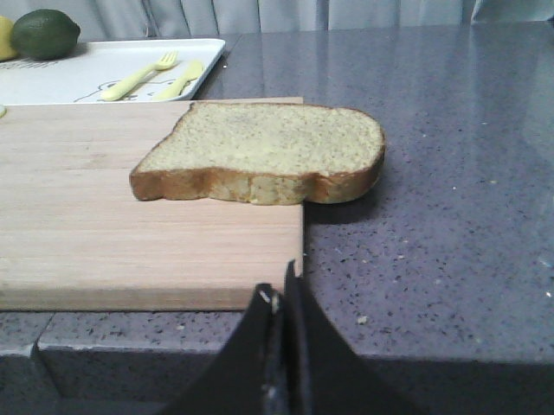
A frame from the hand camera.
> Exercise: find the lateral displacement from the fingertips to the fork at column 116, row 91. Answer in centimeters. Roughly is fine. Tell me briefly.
Roughly 17 cm left for the fork at column 116, row 91.
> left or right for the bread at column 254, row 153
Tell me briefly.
Should be left.
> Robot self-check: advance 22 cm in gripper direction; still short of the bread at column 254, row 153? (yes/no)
No.
